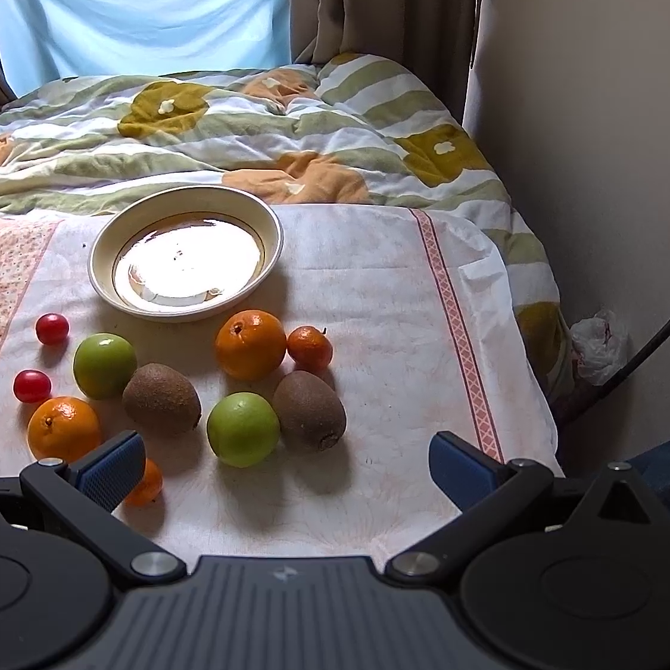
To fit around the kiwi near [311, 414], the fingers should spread 5 centimeters.
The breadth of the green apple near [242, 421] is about 5 centimeters.
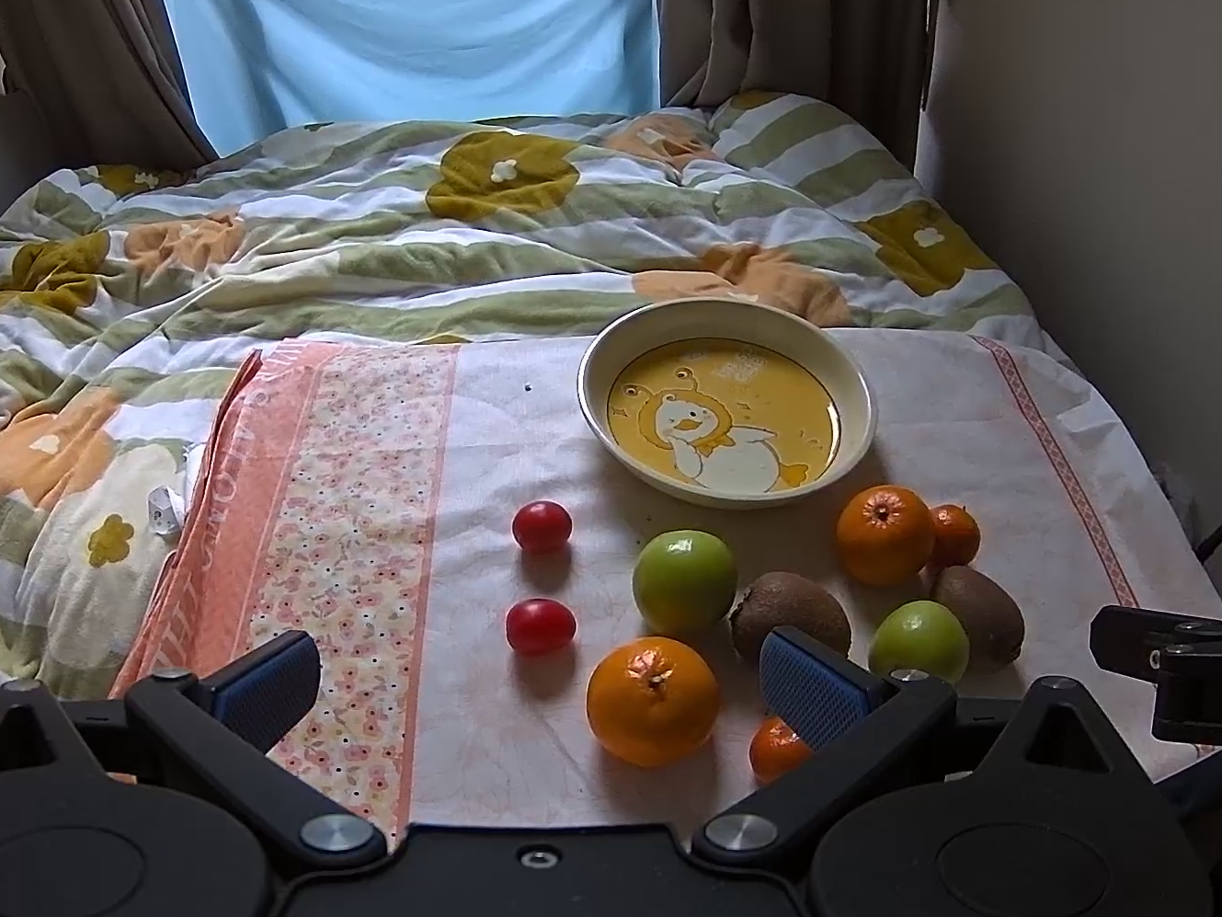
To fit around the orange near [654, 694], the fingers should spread 6 centimeters.
